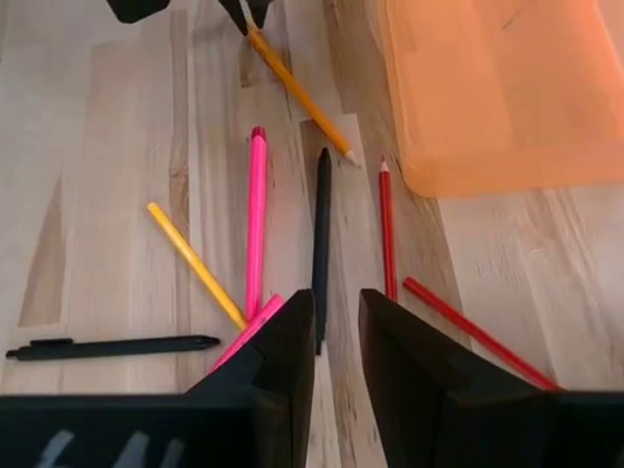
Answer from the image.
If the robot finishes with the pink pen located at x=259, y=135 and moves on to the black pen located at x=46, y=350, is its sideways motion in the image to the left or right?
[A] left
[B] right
[A] left
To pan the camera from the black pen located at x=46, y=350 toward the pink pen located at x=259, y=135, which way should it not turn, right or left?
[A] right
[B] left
[B] left
